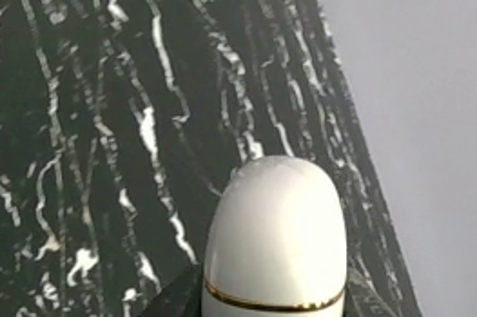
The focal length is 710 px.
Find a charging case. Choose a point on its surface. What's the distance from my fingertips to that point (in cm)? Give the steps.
Where the fingertips would meet: at (267, 285), depth ≈ 14.9 cm
Charging case: at (276, 232), depth ≈ 10.9 cm
Ahead = object depth - fingertip depth = 10.9 - 14.9 = -4.0 cm
Right of the fingertips ≈ 0.2 cm
Down from the fingertips ≈ -1.3 cm
Distance = √(ahead² + right² + down²) = √((-4.0)² + 0.2² + (-1.3)²) = 4.2 cm
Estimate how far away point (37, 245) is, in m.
0.277
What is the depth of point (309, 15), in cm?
70.2
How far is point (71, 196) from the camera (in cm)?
30.3
